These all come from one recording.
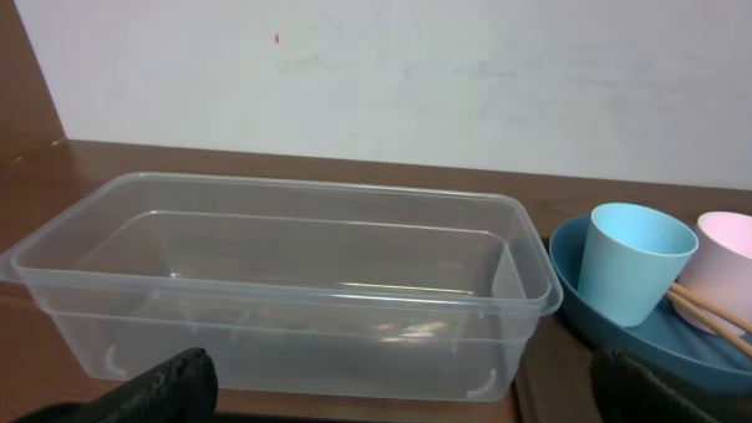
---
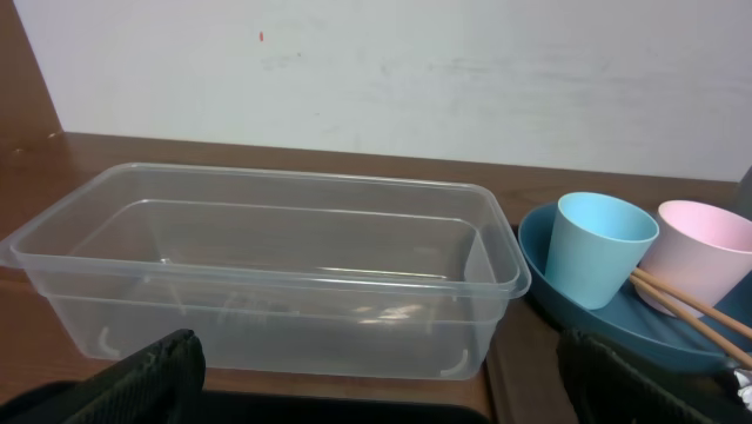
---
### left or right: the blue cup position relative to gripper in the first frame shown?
Right.

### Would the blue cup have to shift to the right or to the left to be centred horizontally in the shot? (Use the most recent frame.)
Left.

